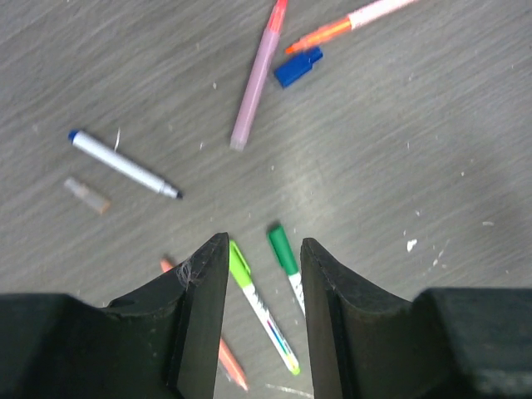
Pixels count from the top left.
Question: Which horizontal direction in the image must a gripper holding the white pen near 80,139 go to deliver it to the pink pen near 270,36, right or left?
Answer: Right.

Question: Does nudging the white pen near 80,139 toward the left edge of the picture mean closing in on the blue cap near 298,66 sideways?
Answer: No.

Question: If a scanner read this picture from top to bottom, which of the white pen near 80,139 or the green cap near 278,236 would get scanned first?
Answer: The white pen.

